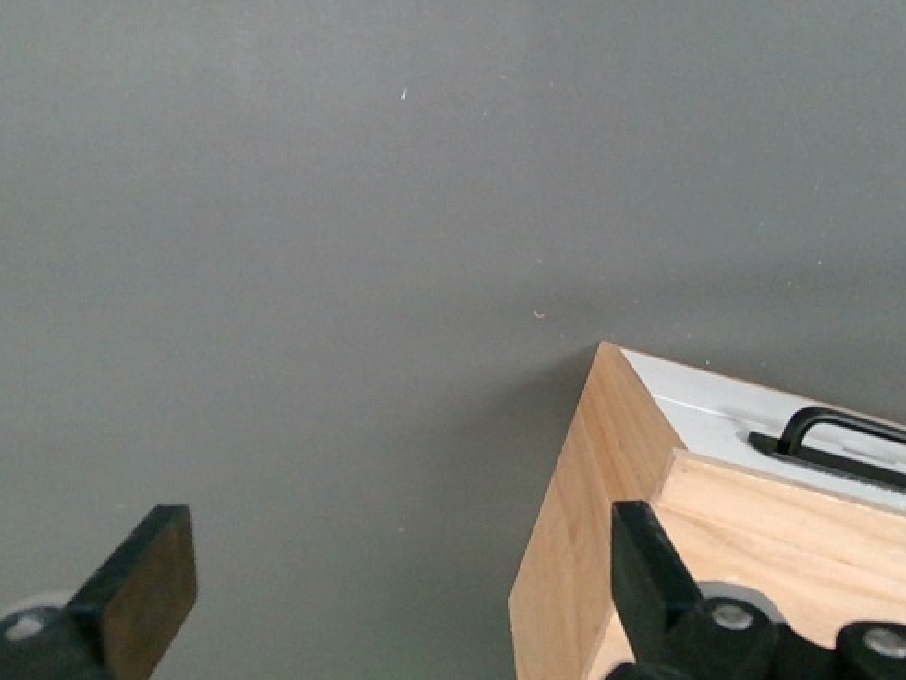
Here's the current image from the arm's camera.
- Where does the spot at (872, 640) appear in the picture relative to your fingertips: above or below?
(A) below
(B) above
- A
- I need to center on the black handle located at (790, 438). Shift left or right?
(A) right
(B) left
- A
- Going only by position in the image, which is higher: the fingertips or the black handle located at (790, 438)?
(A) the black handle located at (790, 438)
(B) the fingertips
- A
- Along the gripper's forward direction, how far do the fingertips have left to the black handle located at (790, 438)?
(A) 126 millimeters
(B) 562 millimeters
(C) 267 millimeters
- C
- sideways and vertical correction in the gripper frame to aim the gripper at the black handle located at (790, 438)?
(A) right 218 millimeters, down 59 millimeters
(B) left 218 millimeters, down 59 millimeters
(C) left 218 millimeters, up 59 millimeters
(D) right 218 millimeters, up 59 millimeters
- A
